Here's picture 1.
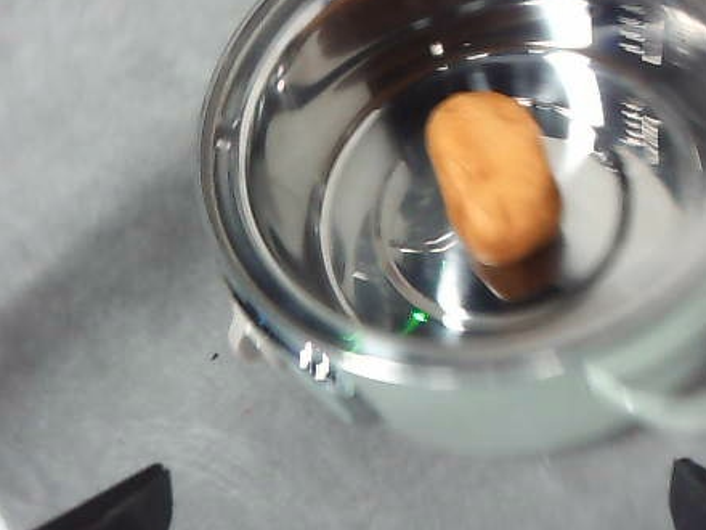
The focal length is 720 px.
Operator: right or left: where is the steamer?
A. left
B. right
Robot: B.
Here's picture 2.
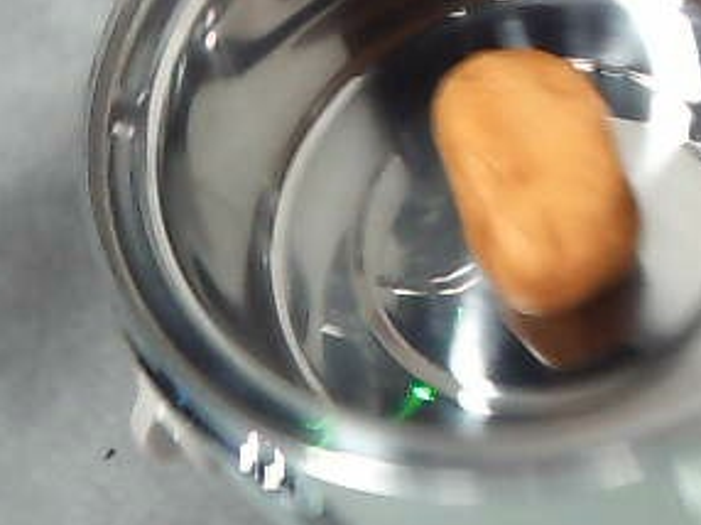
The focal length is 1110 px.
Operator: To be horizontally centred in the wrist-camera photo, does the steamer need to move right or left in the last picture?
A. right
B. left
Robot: B.
